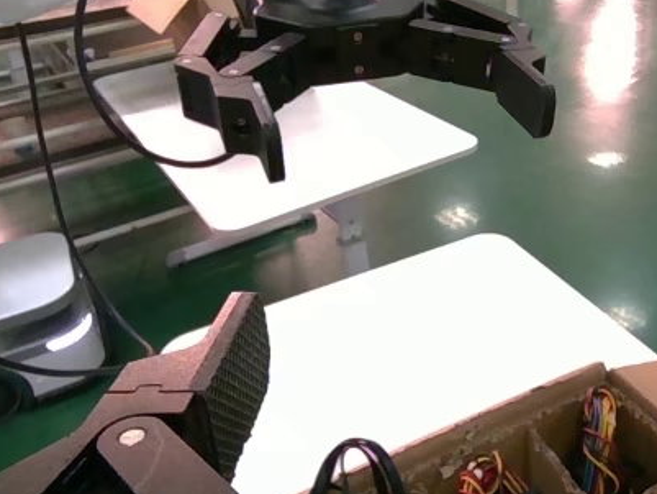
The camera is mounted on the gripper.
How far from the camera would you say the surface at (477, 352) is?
approx. 0.90 metres
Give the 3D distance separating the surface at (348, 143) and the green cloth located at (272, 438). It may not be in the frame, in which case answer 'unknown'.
unknown
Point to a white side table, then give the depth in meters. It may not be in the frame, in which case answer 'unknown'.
(402, 332), 0.95 metres
